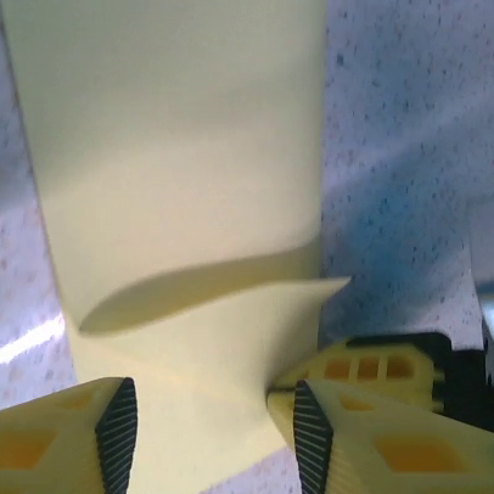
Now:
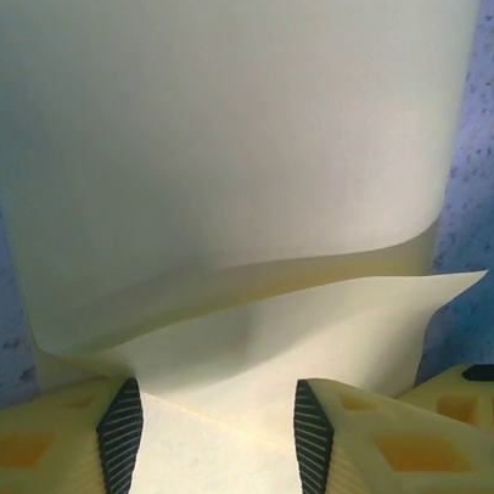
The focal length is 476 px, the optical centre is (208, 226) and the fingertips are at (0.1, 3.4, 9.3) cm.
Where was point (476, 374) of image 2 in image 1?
[353, 343]
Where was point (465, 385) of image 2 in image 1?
[345, 351]
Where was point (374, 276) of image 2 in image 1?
[285, 280]
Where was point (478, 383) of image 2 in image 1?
[353, 349]
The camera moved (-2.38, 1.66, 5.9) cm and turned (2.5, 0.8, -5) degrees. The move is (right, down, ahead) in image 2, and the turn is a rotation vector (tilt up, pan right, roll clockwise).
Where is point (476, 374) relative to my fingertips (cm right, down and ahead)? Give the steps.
Same point in image 1: (353, 343)
Lens distortion: small
Without the rotation = (353, 343) rotated by (-2.5, -0.8, 5) degrees = (336, 377)
Disparity in x = 336 − 476 = -140 px
Pixels from centre = 336 − 208 = 128 px
Depth = (focal length × move right − pixels from centre × move ahead) / disparity = (476 × (-2.38) − 128 × 5.9) / (-140) = (-1132.88 − 755.2) / (-140) = -1888.08 / (-140) = 13.5 cm
Right of the camera ≈ 7.8 cm
Down from the camera ≈ 4.2 cm
From the fingertips = (right, down, depth) − fingertips = (7.8, 4.2, 13.5) − (0.1, 3.4, 9.3) = (7.7, 0.8, 4.2) cm
Between the fingers? no
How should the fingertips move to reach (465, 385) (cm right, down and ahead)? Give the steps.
Same point in image 1: (345, 351)
Lens distortion: small
Without the rotation = (345, 351) rotated by (-2.5, -0.8, 5) degrees = (327, 384)
Disparity in x = 327 − 465 = -138 px
Pixels from centre = 327 − 208 = 119 px
Depth = (focal length × move right − pixels from centre × move ahead) / disparity = (476 × (-2.38) − 119 × 5.9) / (-138) = (-1132.88 − 702.1) / (-138) = -1834.98 / (-138) = 13.3 cm
Right of the camera = (x − centre x) × depth / focal length = (465 − 208) × 13.3 / 476 = 7.2 cm
Down from the camera = (y − centre y) × depth / focal length = (385 − 226) × 13.3 / 476 = 4.4 cm
From the fingertips = (right, down, depth) − fingertips = (7.2, 4.4, 13.3) − (0.1, 3.4, 9.3) = (7.1, 1.0, 4.0) cm
Between the fingers? no
